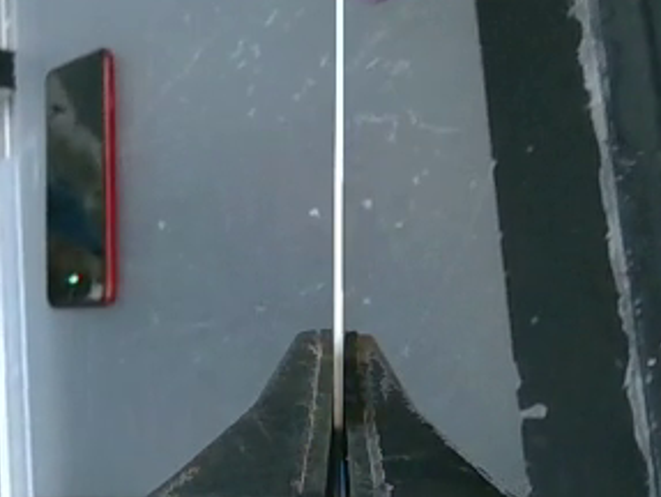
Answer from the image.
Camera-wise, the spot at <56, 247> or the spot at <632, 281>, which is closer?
The spot at <632, 281>.

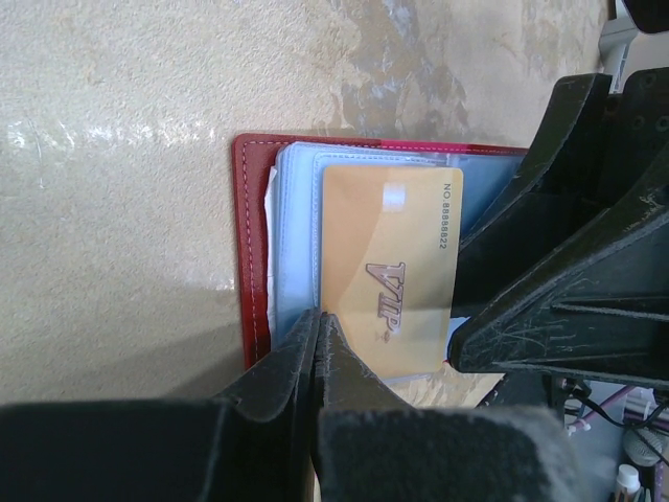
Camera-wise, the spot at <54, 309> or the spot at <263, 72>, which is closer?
The spot at <54, 309>.

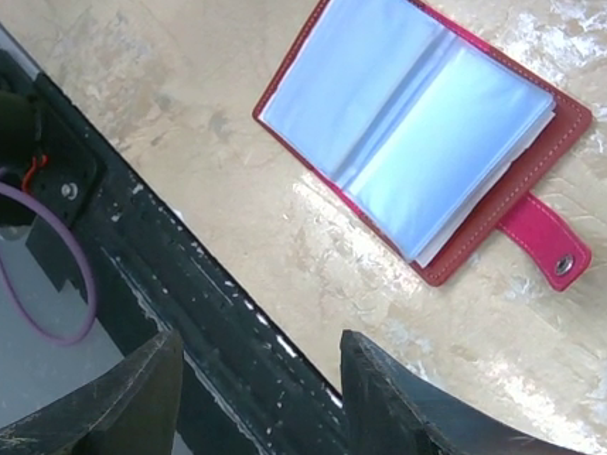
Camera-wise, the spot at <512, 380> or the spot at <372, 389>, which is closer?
The spot at <372, 389>.

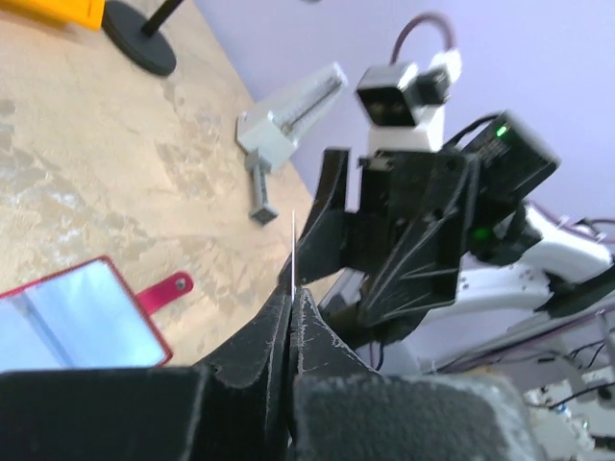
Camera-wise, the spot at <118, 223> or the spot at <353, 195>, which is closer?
The spot at <118, 223>.

